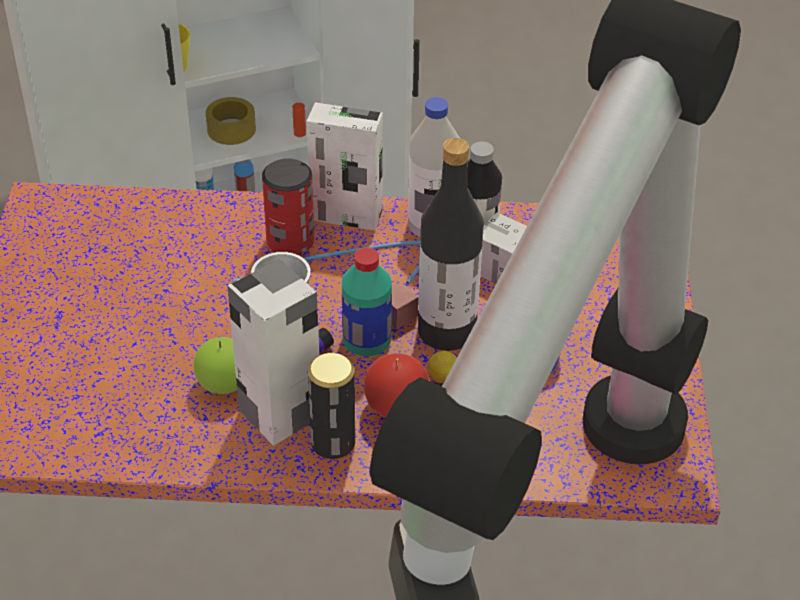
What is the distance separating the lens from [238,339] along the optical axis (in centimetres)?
169.9

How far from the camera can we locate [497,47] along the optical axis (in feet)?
12.39

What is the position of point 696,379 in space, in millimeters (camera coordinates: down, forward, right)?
(100, 1848, 371)

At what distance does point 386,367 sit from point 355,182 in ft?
1.10

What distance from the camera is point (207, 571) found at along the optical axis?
2.62m

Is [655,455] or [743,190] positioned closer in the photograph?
[655,455]

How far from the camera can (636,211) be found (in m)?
1.44

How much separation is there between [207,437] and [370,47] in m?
1.24

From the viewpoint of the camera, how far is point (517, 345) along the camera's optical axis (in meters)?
1.15

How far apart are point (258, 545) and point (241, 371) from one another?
0.99 meters

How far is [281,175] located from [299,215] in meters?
0.06

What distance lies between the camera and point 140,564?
2625 millimetres

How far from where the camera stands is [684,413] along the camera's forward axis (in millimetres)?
1761

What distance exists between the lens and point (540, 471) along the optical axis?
174.0 cm

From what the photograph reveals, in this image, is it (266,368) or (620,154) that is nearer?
(620,154)

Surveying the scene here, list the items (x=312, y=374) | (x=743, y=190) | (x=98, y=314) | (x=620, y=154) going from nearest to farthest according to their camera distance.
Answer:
(x=620, y=154) < (x=312, y=374) < (x=98, y=314) < (x=743, y=190)

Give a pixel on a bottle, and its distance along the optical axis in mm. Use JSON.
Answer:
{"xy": [366, 305], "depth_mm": 1806}

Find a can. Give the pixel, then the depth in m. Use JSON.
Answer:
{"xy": [332, 405], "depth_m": 1.677}

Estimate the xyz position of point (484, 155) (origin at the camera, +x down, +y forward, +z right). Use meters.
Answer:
(-0.188, 1.916, 0.110)
